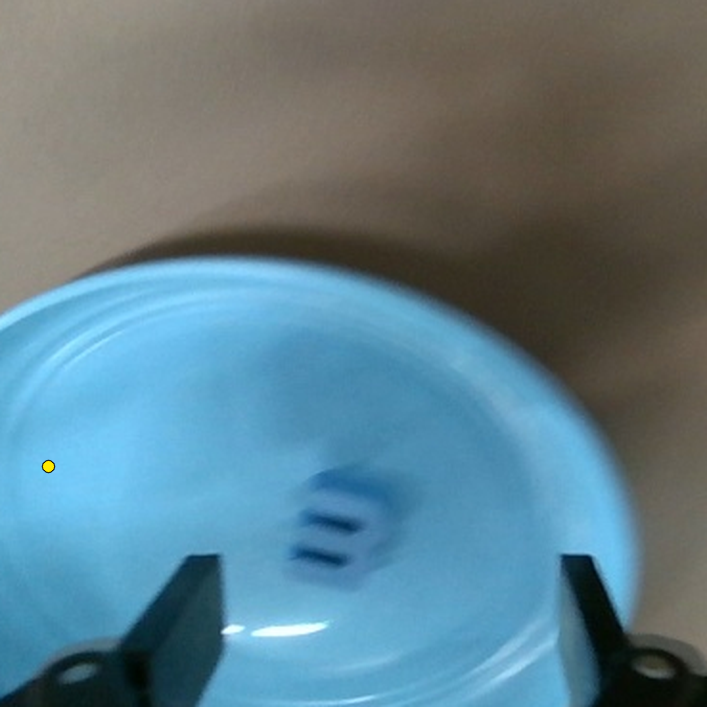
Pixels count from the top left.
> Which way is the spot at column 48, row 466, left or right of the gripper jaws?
Left.
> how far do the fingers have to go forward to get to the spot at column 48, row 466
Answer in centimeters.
~4.0 centimetres.
